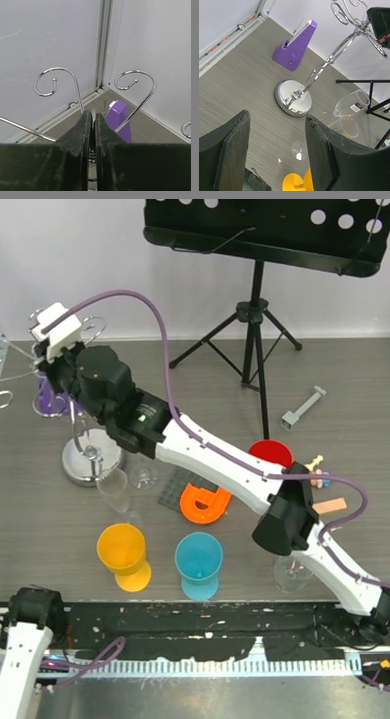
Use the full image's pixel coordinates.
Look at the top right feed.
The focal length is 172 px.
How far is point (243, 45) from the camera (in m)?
0.657
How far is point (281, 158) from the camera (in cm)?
49.2
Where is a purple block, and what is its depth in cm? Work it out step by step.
Location: (295, 42)
Endpoints: (282, 65), (306, 24)
Apparent span = sqrt((306 - 282)^2 + (65 - 24)^2) = 48 px
Physical span ≈ 18.3 cm
Depth = focal length * physical span / apparent span = 172 * 18.3 / 48 = 65.6 cm
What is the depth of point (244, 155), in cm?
11.9
